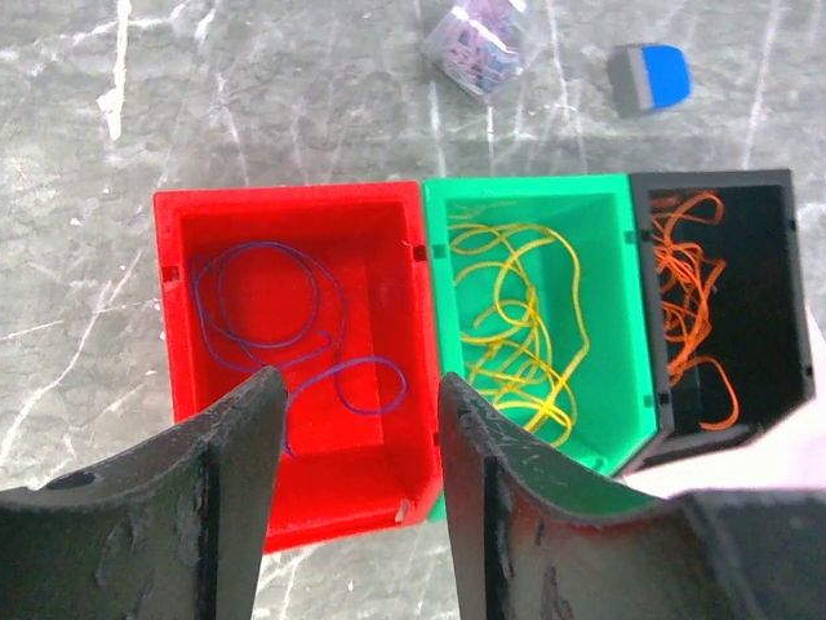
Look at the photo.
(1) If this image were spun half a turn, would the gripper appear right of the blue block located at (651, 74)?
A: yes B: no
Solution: A
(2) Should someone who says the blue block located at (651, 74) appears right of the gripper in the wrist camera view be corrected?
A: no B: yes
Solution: A
